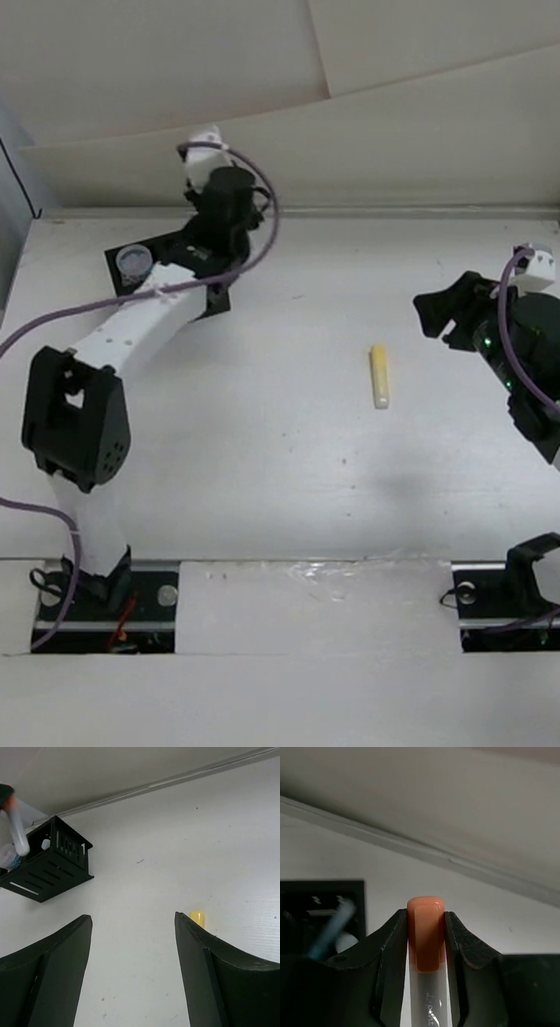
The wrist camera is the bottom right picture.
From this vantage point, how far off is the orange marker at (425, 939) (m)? 0.135 m
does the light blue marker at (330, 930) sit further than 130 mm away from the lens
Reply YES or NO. YES
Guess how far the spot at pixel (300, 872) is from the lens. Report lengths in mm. 394 mm
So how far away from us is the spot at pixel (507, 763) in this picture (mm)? 285 mm
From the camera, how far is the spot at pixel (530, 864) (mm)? 462 mm
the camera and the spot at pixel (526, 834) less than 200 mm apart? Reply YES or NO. NO
